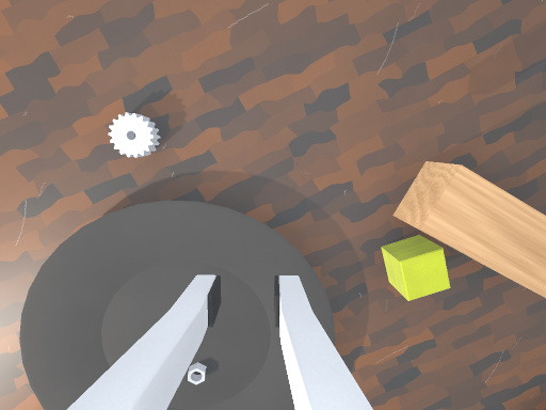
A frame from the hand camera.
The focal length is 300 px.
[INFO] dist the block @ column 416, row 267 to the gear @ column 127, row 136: 8 inches.
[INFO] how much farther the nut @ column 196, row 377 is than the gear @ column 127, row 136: 2 inches.
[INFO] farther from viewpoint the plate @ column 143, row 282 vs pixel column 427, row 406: Pixel column 427, row 406.
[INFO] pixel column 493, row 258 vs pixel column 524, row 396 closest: Pixel column 493, row 258.
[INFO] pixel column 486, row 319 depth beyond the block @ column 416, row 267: 2 inches.
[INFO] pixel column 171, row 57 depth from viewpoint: 8 inches.
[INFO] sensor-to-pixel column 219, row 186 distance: 8 inches.
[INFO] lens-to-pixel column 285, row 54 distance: 8 inches.
